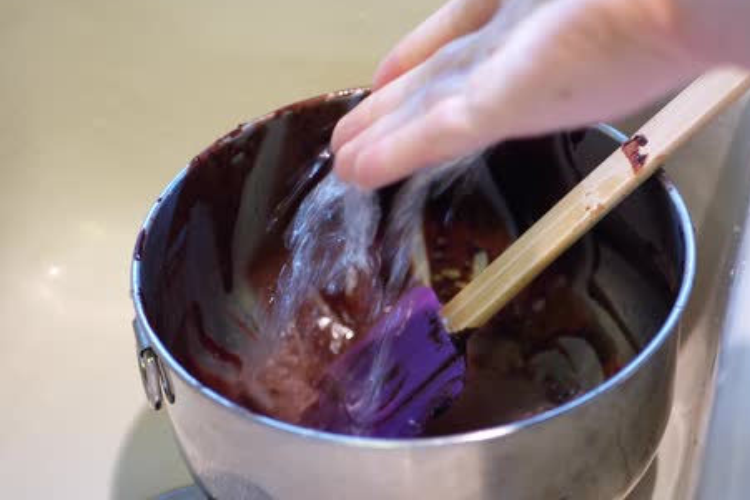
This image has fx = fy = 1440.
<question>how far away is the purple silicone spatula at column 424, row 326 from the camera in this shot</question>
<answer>The purple silicone spatula at column 424, row 326 is at a depth of 53.0 cm.</answer>
